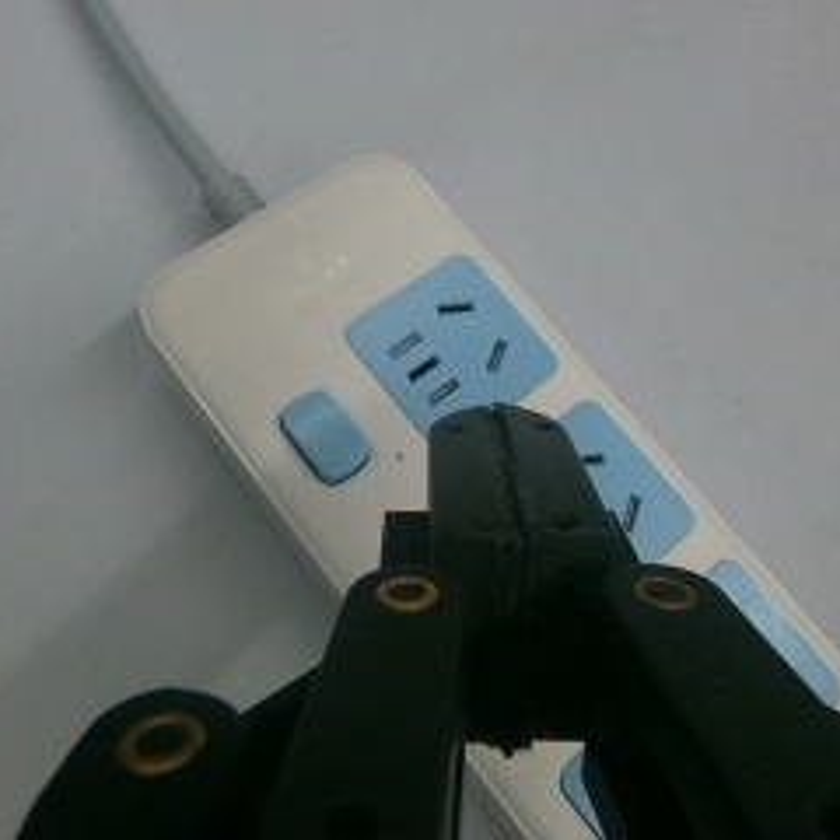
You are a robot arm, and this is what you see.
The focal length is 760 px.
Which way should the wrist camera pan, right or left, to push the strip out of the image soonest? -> right
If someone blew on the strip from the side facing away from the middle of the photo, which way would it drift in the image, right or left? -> right
